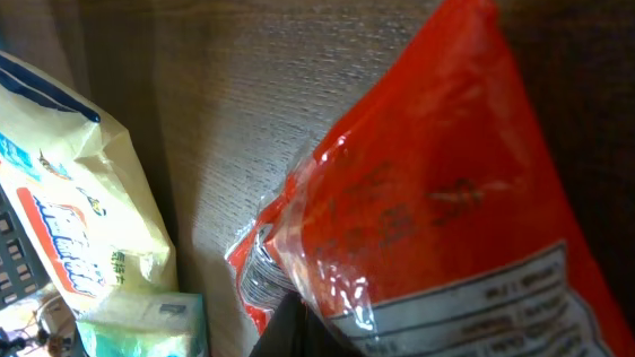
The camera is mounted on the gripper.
(1) Depth of pixel <279, 224> from the viewer in m?
Solution: 0.084 meters or so.
(2) Straight-line distance, pixel <338, 215> to pixel <228, 273> in m?
Solution: ~0.098 meters
(3) Judging by depth only, is pixel <338, 215> nearer to the viewer than pixel <132, 244>? Return a boolean.
Solution: true
(4) Camera distance of pixel <228, 273> in m?
Solution: Estimated at 0.150 meters.
